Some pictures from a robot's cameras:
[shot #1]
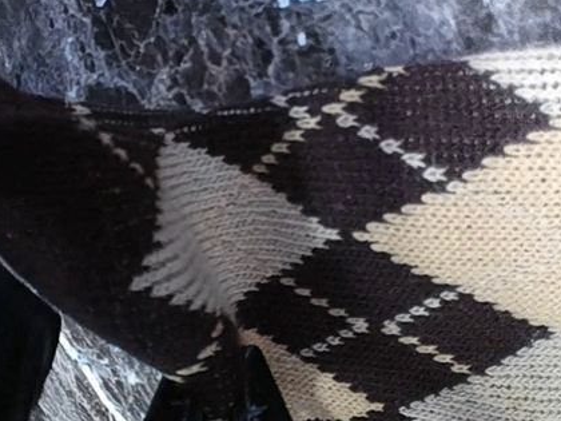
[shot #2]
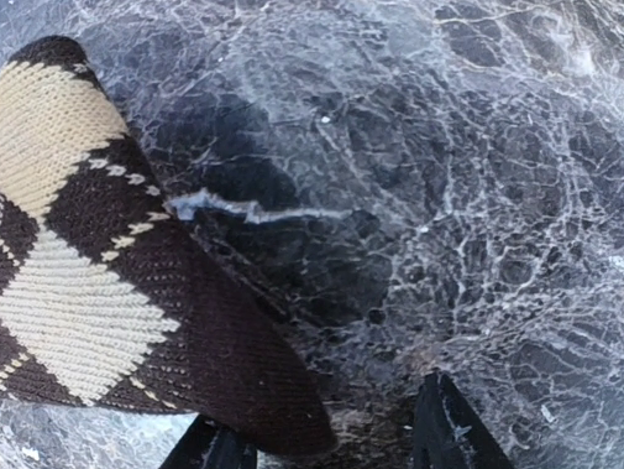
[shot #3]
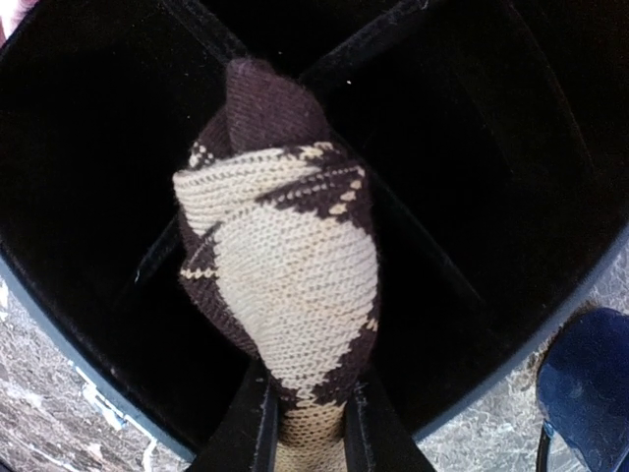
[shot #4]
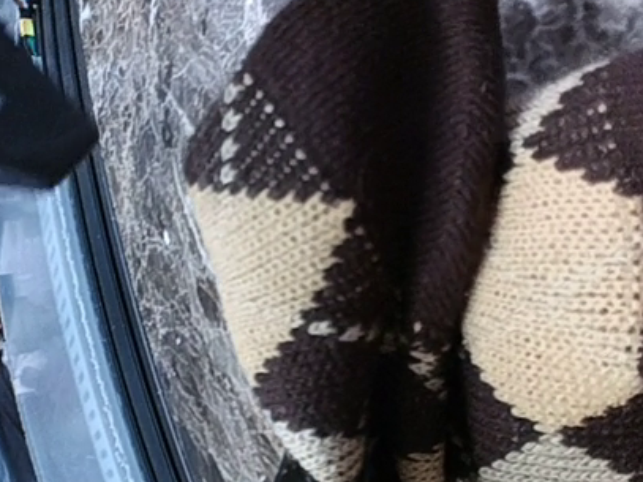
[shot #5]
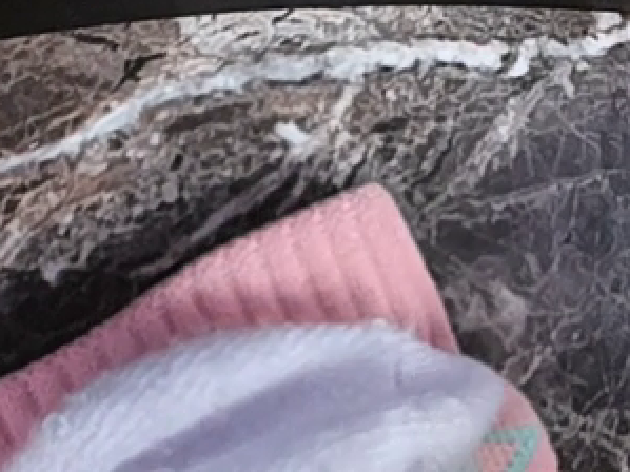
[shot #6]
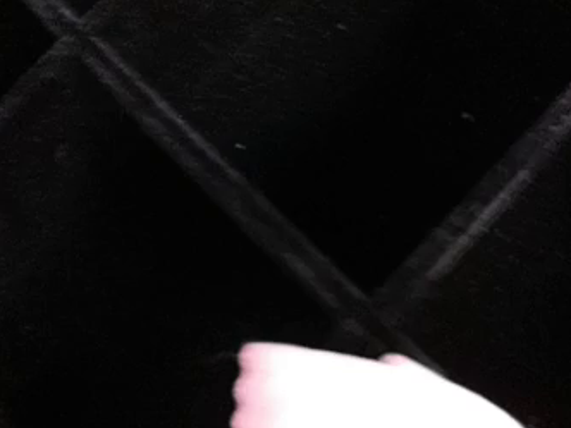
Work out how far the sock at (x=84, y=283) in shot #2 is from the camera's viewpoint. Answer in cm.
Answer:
6.9 cm.
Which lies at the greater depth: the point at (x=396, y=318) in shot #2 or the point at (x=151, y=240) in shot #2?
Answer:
The point at (x=396, y=318) in shot #2.
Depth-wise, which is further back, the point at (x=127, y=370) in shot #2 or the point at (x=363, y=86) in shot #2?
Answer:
The point at (x=363, y=86) in shot #2.
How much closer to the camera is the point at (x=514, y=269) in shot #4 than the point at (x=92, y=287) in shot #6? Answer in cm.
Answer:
7.3 cm.
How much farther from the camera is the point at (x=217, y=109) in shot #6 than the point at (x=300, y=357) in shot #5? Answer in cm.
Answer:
6.2 cm.
